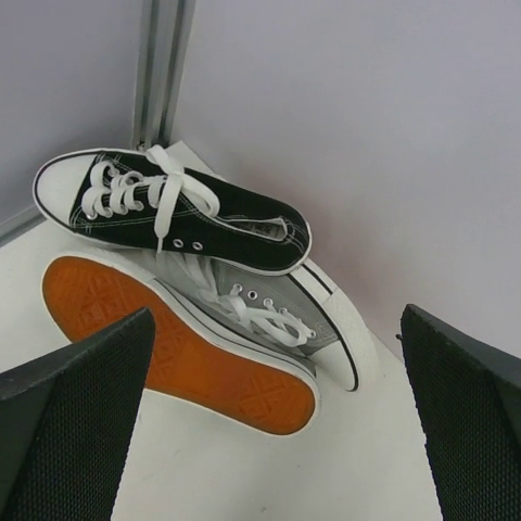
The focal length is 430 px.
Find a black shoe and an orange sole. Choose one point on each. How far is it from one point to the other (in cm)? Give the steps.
Black shoe: pixel (116, 198), depth ≈ 33.8 cm
Orange sole: pixel (88, 295), depth ≈ 34.0 cm
Gap across the image ≈ 8.1 cm
Depth gap = 34.0 − 33.8 = 0.2 cm
Distance = √(gap across the image² + depth gap²) = √(8.1² + 0.2²) = 8.1 cm
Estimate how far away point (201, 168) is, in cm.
47.0
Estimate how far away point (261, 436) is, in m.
0.381
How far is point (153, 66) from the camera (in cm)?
39.6
